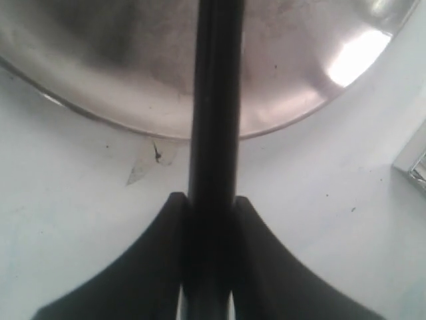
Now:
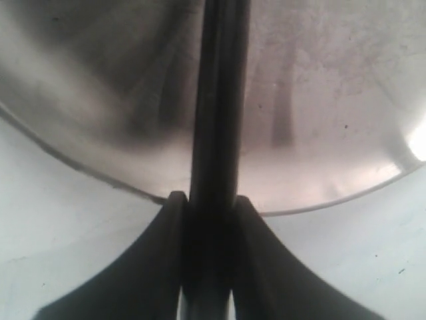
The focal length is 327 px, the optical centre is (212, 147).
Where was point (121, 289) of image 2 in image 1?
on the gripper
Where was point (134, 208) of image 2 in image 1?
[110, 153]
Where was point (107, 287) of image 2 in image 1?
on the gripper
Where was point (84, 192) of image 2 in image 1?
[64, 141]
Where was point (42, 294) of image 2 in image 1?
[40, 241]
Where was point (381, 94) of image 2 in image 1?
[299, 35]
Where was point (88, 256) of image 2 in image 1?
[77, 201]
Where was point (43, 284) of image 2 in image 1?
[40, 231]
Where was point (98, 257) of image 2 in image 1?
[85, 202]
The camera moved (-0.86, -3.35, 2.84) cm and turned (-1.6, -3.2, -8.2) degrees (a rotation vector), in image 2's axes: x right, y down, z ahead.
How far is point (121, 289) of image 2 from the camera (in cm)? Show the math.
Same point in image 1: it moves with the camera, so can't triangulate
Depth ≈ 6.7 cm
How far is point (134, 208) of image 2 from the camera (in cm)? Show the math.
Same point in image 1: (110, 153)
Lens distortion: small
With the camera's turn undone = (110, 153) rotated by (1.6, 3.2, 8.2) degrees = (130, 131)
Parallax in y = 131 − 208 = -77 px
Pixels from centre = 131 − 147 = -16 px
Depth = (focal length × move down − pixels from centre × move ahead) / parallax = (327 × (-3.35) − (-16) × 2.84) / (-77) = (-1095.45 − (-45.44)) / (-77) = -1050.01 / (-77) = 13.6 cm
